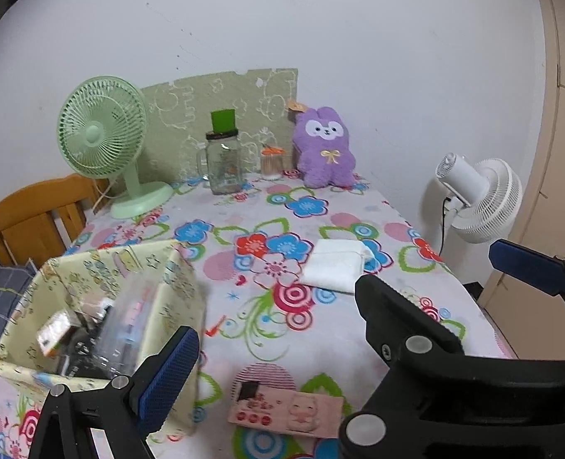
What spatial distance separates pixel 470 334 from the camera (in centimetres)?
21.7

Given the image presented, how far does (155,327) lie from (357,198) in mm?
470

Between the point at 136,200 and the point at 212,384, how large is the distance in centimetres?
48.5

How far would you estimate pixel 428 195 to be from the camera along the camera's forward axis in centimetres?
78.7

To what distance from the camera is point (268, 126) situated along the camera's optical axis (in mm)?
633

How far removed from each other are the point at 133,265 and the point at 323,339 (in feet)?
0.69

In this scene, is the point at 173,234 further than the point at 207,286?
Yes

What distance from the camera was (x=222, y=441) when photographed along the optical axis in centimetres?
15.0

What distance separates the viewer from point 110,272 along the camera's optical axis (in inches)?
8.97

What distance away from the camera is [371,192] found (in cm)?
55.1

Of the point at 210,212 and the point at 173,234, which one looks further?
the point at 210,212

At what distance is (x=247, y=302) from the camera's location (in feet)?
0.94

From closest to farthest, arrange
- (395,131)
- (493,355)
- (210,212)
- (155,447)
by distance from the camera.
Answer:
1. (155,447)
2. (493,355)
3. (210,212)
4. (395,131)

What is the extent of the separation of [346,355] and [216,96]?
24.71 inches

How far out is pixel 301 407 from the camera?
0.17 m

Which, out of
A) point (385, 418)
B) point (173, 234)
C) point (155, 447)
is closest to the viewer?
point (385, 418)

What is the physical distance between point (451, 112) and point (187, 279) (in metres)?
0.87

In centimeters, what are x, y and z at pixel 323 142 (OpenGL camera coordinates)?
(9.1, 20.0, -55.3)

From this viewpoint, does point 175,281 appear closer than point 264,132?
Yes

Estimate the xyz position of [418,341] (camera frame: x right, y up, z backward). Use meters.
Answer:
(0.033, -0.027, -0.051)

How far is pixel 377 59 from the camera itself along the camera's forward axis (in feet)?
1.81

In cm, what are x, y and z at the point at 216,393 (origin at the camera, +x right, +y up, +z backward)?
(-6.2, -14.5, -19.0)

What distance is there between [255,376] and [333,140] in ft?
1.67
